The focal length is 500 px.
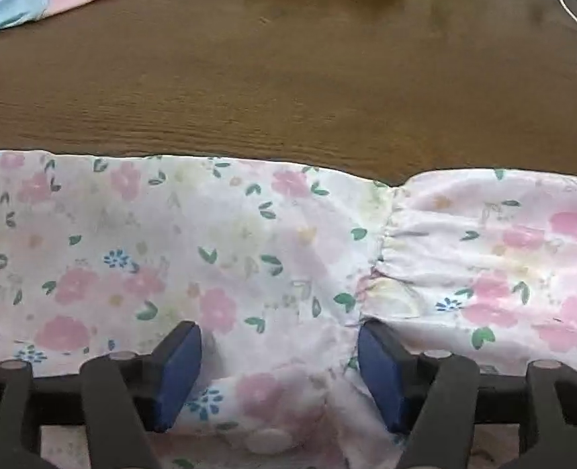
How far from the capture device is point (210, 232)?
0.526 ft

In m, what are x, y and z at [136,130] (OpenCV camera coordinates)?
(-0.083, -0.057, 0.261)

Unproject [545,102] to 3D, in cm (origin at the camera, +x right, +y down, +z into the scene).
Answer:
(17.9, -9.0, 30.8)

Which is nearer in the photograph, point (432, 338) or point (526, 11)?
point (432, 338)

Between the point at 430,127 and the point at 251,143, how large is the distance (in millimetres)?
103

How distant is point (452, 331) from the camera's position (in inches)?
5.16

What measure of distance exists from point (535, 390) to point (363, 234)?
8.7 centimetres

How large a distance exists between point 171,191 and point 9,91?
21.0 centimetres

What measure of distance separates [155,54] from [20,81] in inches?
3.89

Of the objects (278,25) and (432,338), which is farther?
(278,25)

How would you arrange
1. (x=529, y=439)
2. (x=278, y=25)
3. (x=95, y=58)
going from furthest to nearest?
(x=278, y=25) → (x=95, y=58) → (x=529, y=439)

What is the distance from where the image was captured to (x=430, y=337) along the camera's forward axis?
0.437 feet

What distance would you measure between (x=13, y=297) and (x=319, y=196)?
0.360 ft

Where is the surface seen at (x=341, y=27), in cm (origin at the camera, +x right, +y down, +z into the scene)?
(4.2, -16.2, 37.0)

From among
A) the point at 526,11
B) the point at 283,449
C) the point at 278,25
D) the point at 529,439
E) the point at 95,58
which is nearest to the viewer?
the point at 529,439

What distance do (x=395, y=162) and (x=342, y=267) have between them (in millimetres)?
116

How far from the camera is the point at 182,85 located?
296mm

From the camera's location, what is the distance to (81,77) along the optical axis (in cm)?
30.4

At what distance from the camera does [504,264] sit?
142 mm

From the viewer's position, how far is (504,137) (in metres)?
0.273

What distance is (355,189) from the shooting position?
167mm

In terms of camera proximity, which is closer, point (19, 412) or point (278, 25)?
point (19, 412)

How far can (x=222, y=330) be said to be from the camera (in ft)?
0.479
